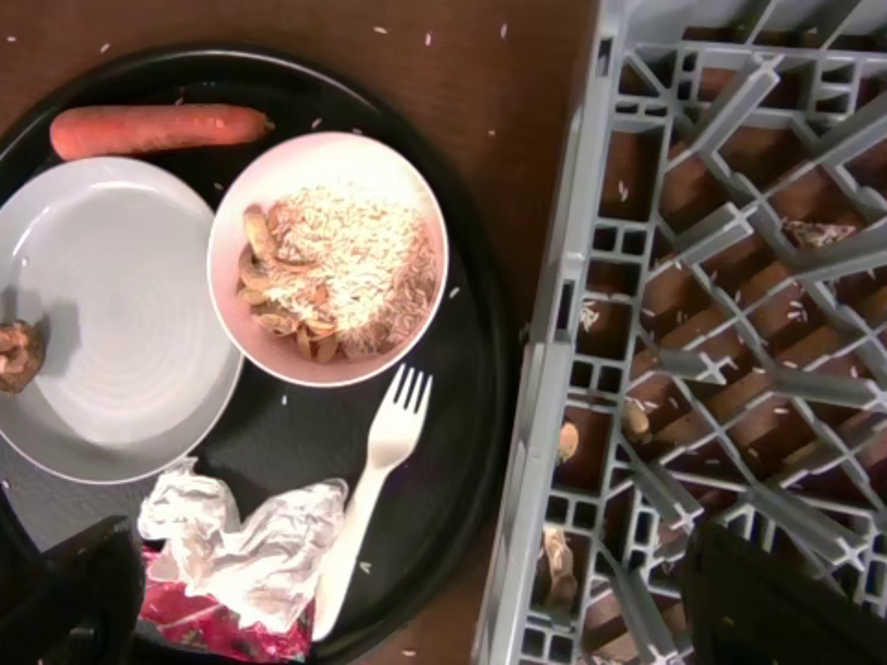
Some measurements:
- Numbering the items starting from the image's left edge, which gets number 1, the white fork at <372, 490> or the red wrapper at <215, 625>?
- The red wrapper.
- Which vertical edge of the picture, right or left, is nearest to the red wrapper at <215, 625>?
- Left.
